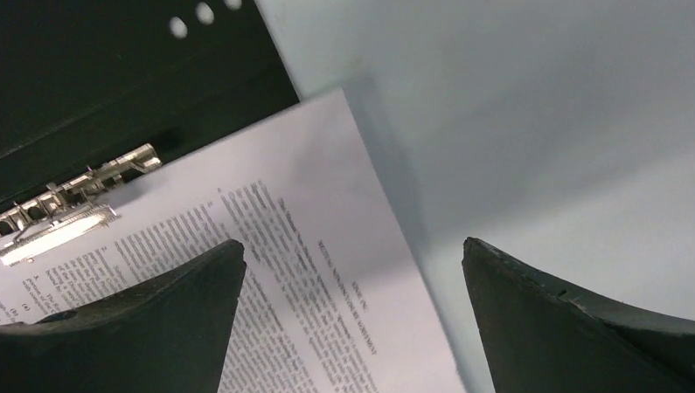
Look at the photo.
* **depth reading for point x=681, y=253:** 0.191m
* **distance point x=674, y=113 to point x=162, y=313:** 0.224m
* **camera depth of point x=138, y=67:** 0.181m
